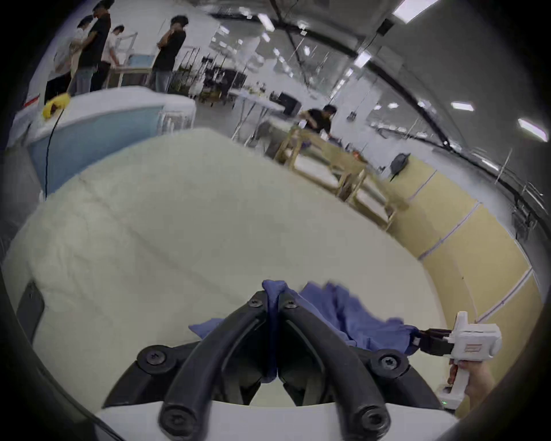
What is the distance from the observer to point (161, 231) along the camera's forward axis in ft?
0.93

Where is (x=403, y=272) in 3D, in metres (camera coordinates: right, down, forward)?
(0.680, 0.273, 0.664)

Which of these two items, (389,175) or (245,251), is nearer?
(245,251)

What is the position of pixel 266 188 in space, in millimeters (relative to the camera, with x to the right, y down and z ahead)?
(-33, -118, 576)

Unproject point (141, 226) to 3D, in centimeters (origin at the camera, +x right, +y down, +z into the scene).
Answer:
(-27.4, 1.1, 26.3)

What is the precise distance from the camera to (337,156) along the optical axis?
0.87 meters

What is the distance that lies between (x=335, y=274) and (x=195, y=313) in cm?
36.5

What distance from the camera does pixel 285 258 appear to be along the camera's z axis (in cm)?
39.2

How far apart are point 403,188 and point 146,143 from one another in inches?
123.65

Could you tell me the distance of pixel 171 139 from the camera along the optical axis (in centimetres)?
51.5

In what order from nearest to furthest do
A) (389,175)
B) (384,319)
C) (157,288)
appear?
(157,288) → (384,319) → (389,175)

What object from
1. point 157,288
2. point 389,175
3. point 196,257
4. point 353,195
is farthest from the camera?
point 389,175

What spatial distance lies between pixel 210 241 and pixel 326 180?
1.04 m

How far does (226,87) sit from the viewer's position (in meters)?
4.33

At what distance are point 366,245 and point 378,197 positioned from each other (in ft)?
4.47

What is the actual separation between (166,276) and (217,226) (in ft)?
0.53

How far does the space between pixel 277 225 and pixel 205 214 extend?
19.9 cm

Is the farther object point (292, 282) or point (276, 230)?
point (276, 230)

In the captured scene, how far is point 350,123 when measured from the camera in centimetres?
501.2

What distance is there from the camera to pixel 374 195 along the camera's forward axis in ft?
5.50

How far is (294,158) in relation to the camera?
40.06 inches

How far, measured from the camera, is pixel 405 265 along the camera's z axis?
74.2 cm

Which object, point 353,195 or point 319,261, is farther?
point 353,195
